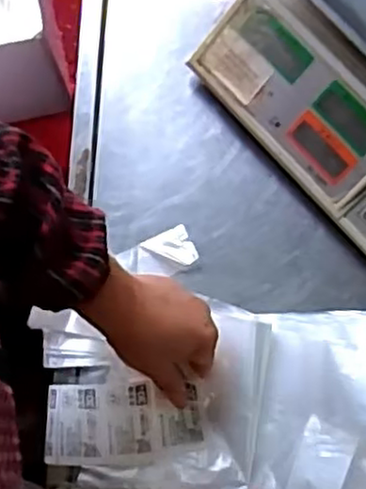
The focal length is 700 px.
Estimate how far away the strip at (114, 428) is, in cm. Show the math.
Edges: (46, 428), (202, 419)
Physical size ~ 12.0 cm
Size in the image = sqrt((202 - 46)**2 + (428 - 419)**2) = 156 px
Depth = focal length * physical size / size in the image = 700 * 12.0 / 156 = 53.8 cm
